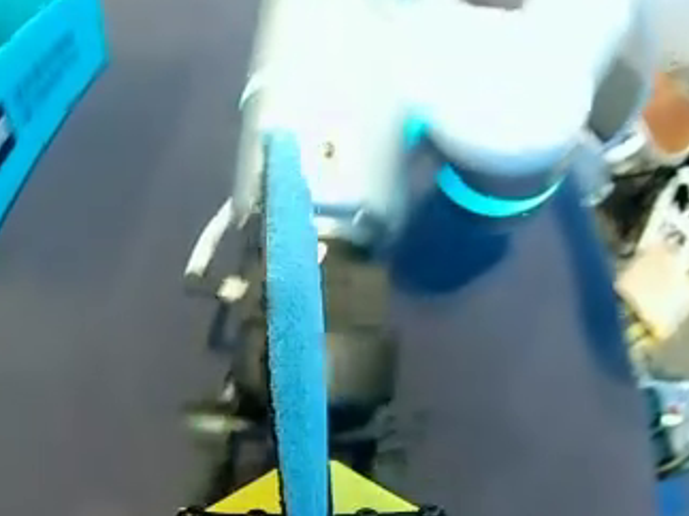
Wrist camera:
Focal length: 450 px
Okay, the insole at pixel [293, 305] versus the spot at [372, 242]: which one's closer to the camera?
Going with the insole at pixel [293, 305].
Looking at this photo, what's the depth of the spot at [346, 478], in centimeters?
The spot at [346, 478] sits about 10 centimeters away.
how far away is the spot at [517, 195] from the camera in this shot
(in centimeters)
It's roughly 28 centimeters from the lens.
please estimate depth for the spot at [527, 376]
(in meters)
I'd estimate 0.35 meters.
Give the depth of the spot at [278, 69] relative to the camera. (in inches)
Maybe 9 inches.
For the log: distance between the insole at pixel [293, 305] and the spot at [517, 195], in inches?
About 9 inches, straight-line.
